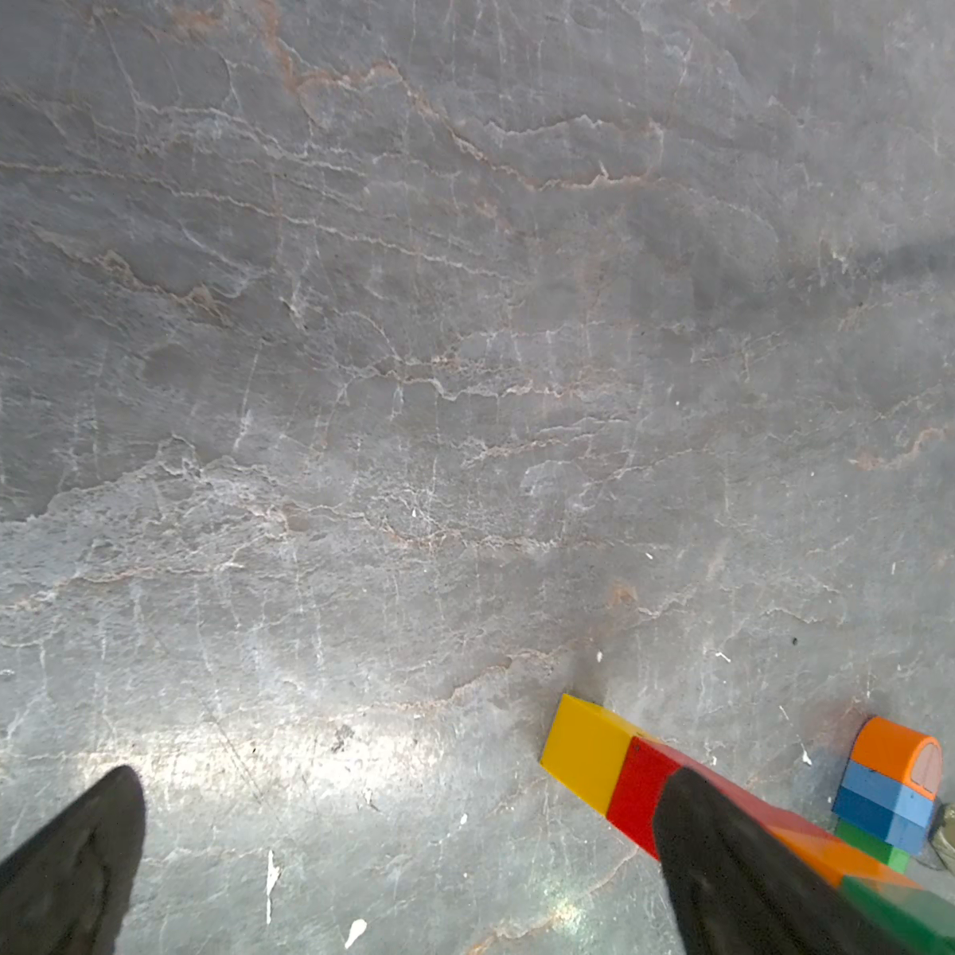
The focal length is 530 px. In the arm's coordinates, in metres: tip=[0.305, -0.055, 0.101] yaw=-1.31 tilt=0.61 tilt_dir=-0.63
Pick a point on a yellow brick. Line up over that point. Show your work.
Yellow brick: at (593, 734)
Going straight down, the gripper lands at: (269, 622)
Offset right in the image ~ 0.129 m
Offset up in the image ~ -0.060 m
Image right, in the arm's axes = (cos(yaw), sin(yaw)) = (cos(-1.31), sin(-1.31)) = (0.258, -0.966)
Image up, in the arm's axes = (-sin(yaw), cos(yaw)) = (0.966, 0.258)
Move = offset right * image right + offset up * image up = 0.129 * (0.258, -0.966) + (-0.060) * (0.966, 0.258) = (-0.025, -0.140) m
Target = tip + move = (0.305, -0.055) + (-0.025, -0.140) = (0.280, -0.195) m
Length of the move = sqrt((-0.025)**2 + (-0.140)**2) = 0.142 m
Lined up already (within 0.02 m)? 0.142 >= 0.02, so no
